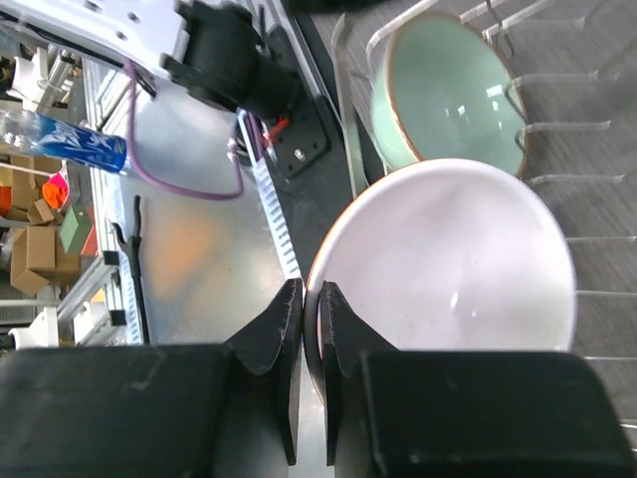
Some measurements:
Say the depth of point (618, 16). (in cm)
Roughly 26.0 centimetres
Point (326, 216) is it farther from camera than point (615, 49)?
Yep
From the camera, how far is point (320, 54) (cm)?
Roughly 44.0 centimetres
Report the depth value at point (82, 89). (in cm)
Roughly 100.2 centimetres
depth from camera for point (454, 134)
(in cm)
Roughly 26.2 centimetres
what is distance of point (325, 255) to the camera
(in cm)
Roughly 13.2 centimetres
